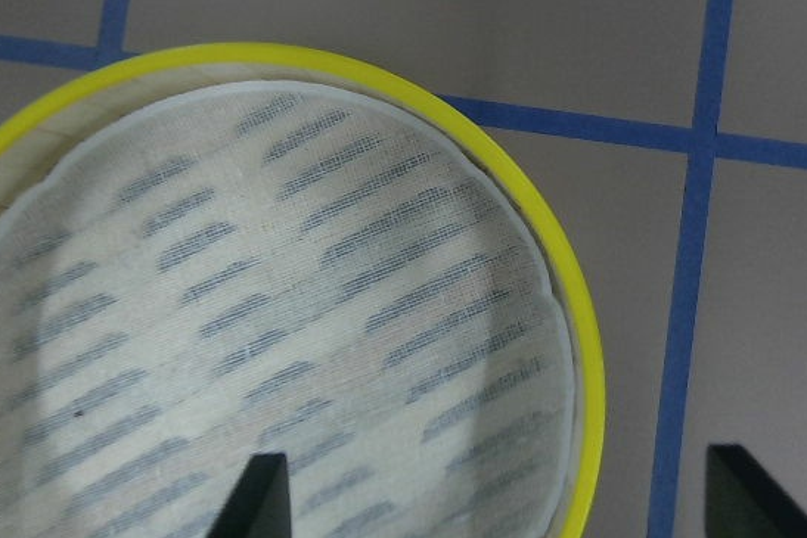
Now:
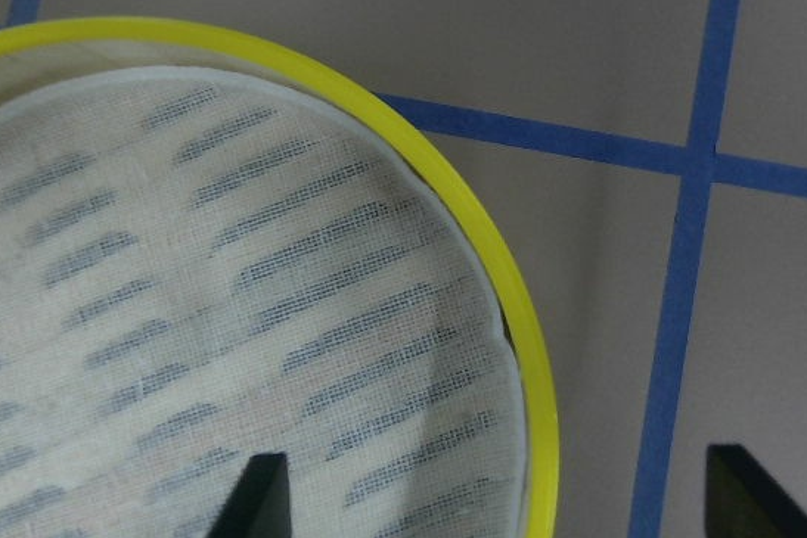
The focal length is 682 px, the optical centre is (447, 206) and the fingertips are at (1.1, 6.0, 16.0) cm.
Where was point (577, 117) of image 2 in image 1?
[598, 106]
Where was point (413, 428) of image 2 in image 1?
[477, 373]
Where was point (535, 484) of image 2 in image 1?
[589, 407]
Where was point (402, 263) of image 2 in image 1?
[461, 237]
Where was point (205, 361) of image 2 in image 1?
[301, 327]
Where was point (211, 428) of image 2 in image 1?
[309, 381]
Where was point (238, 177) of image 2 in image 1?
[319, 171]
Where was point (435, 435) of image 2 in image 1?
[496, 379]
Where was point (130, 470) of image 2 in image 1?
[243, 420]
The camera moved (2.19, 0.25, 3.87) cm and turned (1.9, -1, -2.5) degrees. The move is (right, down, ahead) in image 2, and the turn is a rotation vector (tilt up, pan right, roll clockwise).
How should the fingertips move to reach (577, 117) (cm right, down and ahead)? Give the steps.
In image 1: (598, 106)
Lens distortion: small
Corrected for the turn = (598, 106) rotated by (-1.9, 1, 2.5) degrees = (614, 136)
Shift in x = 614 − 577 = 37 px
Pixels from centre = 614 − 447 = 167 px
Depth = (focal length × move right − pixels from centre × move ahead) ÷ shift = (682 × 2.19 − 167 × 3.87) ÷ 37 = (1493.58 − 646.29) ÷ 37 = 847.29 ÷ 37 = 22.9 cm
Right of the camera = (x − centre x) × depth ÷ focal length = (577 − 447) × 22.9 ÷ 682 = 4.4 cm
Down from the camera = (y − centre y) × depth ÷ focal length = (117 − 206) × 22.9 ÷ 682 = -3.0 cm
From the fingertips = (right, down, depth) − fingertips = (4.4, -3.0, 22.9) − (1.1, 6.0, 16.0) = (3.3, -9.0, 6.9) cm
Between the fingers? no
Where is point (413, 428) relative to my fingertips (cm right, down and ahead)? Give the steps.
In image 1: (477, 373)
Lens distortion: small
Corrected for the turn = (477, 373) rotated by (-1.9, 1, 2.5) degrees = (481, 399)
Shift in x = 481 − 413 = 68 px
Pixels from centre = 481 − 447 = 34 px
Depth = (focal length × move right − pixels from centre × move ahead) ÷ shift = (682 × 2.19 − 34 × 3.87) ÷ 68 = (1493.58 − 131.58) ÷ 68 = 1362 ÷ 68 = 20.0 cm
Right of the camera = (x − centre x) × depth ÷ focal length = (413 − 447) × 20.0 ÷ 682 = -1.0 cm
Down from the camera = (y − centre y) × depth ÷ focal length = (428 − 206) × 20.0 ÷ 682 = 6.5 cm
From the fingertips = (right, down, depth) − fingertips = (-1.0, 6.5, 20.0) − (1.1, 6.0, 16.0) = (-2.1, 0.5, 4.0) cm
Between the fingers? no
